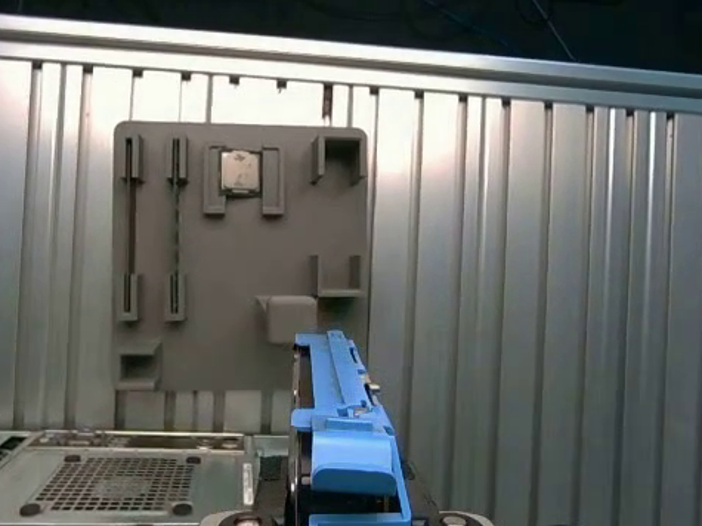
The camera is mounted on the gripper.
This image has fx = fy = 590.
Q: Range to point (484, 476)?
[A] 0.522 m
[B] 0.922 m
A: A
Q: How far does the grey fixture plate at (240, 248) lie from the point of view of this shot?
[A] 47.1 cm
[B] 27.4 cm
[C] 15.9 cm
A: A
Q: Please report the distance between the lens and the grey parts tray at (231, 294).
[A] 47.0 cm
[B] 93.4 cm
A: A
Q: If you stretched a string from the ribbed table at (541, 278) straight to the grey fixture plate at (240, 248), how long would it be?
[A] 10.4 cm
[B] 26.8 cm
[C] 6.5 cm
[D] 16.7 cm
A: B
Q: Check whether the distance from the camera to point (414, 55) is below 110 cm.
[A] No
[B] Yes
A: B
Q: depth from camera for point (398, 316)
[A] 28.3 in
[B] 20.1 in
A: B
